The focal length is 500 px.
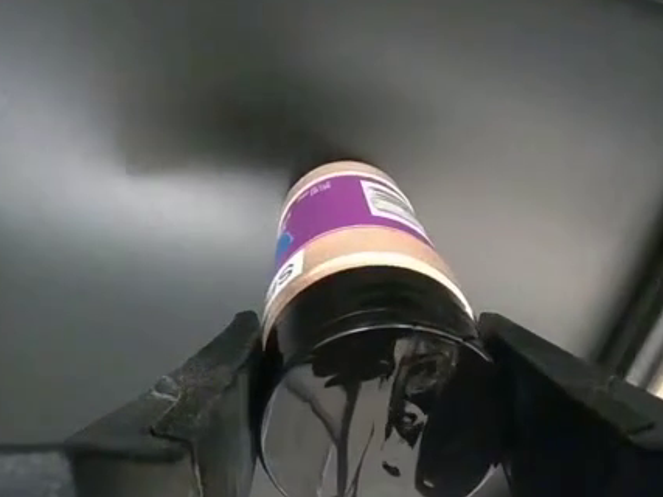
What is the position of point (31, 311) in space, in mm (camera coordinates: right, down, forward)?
(-118, 25, 199)

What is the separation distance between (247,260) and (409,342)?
0.427 feet

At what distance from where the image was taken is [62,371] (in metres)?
0.209

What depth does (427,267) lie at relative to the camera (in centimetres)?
10.1

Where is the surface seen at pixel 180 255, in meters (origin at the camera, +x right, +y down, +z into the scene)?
(-0.059, 0.003, 0.199)

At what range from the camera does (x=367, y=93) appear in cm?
18.6

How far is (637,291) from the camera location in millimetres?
228

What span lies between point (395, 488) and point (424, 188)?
0.435 feet

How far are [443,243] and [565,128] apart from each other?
6.6 cm

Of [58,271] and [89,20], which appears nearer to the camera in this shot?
[89,20]

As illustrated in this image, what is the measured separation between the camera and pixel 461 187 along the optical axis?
7.99 inches

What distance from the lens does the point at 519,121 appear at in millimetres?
196

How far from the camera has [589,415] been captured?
0.213 feet

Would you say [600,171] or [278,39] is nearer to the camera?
[278,39]

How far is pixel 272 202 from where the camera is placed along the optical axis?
0.196 m

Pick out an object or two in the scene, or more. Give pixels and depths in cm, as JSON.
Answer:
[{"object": "purple bottle", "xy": [353, 258], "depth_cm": 10.1}]

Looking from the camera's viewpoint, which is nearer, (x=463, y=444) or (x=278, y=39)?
(x=463, y=444)

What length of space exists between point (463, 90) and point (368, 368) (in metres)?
0.140
